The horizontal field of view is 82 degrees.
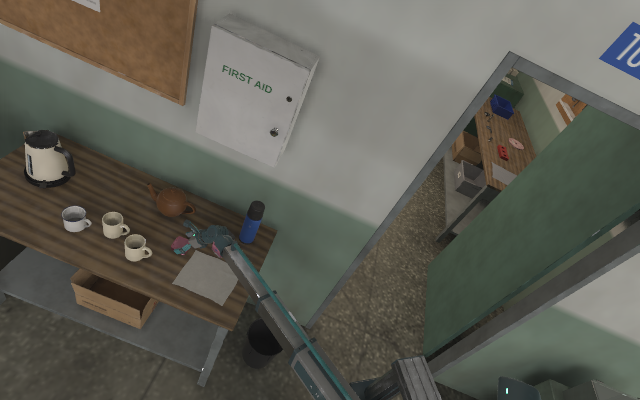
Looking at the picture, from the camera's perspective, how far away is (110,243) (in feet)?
5.319

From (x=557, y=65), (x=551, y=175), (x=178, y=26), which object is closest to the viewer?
(x=557, y=65)

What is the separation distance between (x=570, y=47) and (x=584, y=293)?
1247 mm

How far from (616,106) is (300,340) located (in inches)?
52.48

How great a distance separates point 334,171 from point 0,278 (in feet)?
6.118

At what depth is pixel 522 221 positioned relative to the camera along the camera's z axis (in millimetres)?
2347

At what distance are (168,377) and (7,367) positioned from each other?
0.779 m

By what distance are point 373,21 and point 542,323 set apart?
1817 mm

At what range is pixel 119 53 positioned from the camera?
1538 mm

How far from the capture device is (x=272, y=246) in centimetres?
213.5

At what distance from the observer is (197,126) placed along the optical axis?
151.6 centimetres

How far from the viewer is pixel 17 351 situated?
6.392ft

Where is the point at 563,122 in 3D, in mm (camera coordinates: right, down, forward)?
(2481, -790, 3779)

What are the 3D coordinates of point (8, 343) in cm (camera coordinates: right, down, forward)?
(-164.4, 75.7, 195.8)

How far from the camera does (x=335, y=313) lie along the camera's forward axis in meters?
2.776

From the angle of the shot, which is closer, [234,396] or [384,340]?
[234,396]

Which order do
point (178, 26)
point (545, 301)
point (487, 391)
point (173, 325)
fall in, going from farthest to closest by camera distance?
point (487, 391) → point (173, 325) → point (545, 301) → point (178, 26)

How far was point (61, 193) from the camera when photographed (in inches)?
66.89

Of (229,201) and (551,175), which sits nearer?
(229,201)

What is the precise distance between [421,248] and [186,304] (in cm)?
255.9

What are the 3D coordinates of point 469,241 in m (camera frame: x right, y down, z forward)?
(1.166, 0.324, 2.892)

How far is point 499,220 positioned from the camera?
102.87 inches

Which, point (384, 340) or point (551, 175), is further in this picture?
point (384, 340)
